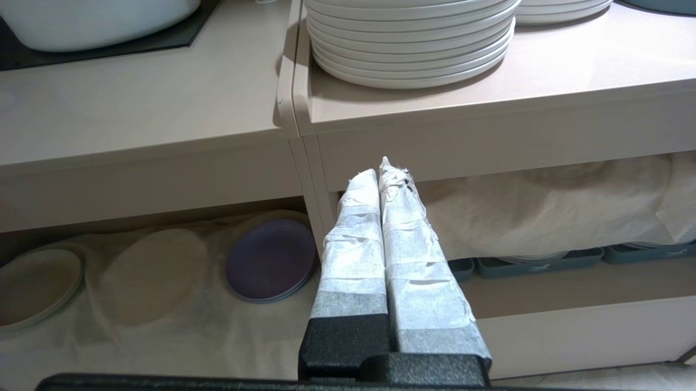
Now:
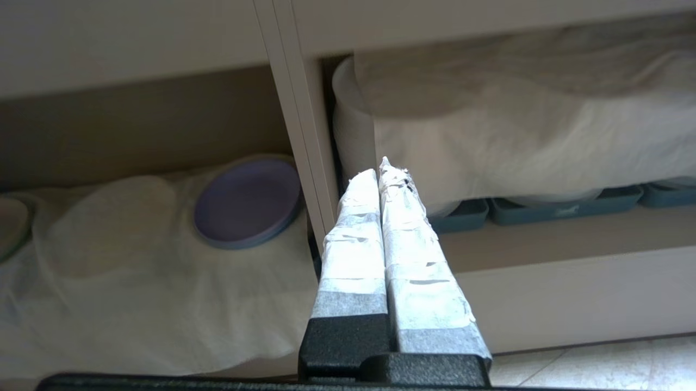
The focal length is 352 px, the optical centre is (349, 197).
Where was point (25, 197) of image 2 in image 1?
[75, 248]
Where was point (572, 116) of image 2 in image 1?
[540, 201]
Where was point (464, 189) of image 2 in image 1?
[453, 252]
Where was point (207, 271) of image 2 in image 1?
[239, 321]
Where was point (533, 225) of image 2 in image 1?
[512, 278]
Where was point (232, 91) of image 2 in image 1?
hidden
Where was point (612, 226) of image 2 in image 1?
[578, 280]
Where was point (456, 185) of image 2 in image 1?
[446, 251]
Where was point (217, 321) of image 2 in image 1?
[246, 361]
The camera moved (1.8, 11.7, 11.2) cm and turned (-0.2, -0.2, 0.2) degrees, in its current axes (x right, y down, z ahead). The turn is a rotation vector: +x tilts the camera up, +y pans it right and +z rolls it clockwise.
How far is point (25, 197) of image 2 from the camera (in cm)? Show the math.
Match in image 1: (75, 248)
Lens distortion: small
Without the rotation = (75, 248) rotated by (0.2, 0.2, -0.2) degrees = (77, 248)
Shift in x = 77 - 25 = 52 px
Pixels from centre = 77 - 349 = -272 px
Depth = (focal length × move right - pixels from centre × move ahead) / shift = (352 × 1.8 - (-272) × 11.2) / 52 = (633.6 - (-3046.4)) / 52 = 3680 / 52 = 70.8 cm
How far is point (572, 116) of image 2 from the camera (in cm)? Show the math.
Match in image 1: (540, 201)
Lens distortion: small
Without the rotation = (540, 201) rotated by (0.2, 0.2, -0.2) degrees = (542, 199)
Shift in y = 199 - 116 = 83 px
Pixels from centre = 199 - 197 = 2 px
Depth = (focal length × move down - pixels from centre × move ahead) / shift = (352 × 11.7 - 2 × 11.2) / 83 = (4118.4 - 22.4) / 83 = 4096 / 83 = 49.3 cm
